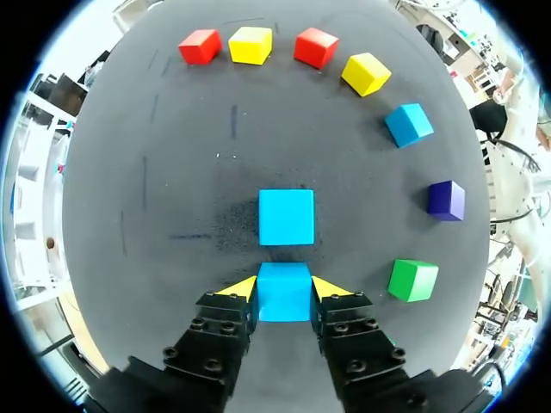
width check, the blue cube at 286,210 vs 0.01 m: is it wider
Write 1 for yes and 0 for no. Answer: 1
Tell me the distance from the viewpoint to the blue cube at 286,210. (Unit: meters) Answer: roughly 0.098 m
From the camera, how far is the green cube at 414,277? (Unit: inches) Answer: roughly 4.0 in
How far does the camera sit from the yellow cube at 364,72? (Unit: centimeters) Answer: roughly 10.9 cm
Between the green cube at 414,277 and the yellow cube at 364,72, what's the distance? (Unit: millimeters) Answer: roughly 169 mm
